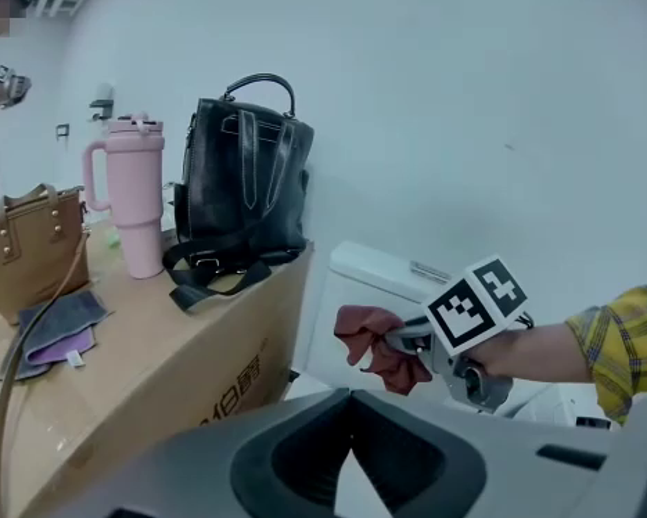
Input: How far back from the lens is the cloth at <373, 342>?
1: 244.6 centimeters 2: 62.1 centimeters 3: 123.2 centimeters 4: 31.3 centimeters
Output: 4
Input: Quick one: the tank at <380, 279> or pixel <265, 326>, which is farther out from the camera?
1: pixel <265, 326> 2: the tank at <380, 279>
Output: 1
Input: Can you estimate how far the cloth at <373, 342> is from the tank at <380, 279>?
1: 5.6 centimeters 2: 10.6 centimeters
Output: 2
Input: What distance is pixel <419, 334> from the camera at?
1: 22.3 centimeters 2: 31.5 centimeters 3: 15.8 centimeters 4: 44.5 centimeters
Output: 1
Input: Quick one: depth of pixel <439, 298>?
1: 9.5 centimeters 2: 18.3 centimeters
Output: 2
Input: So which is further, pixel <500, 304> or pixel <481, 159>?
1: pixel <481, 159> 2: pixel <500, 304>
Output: 1
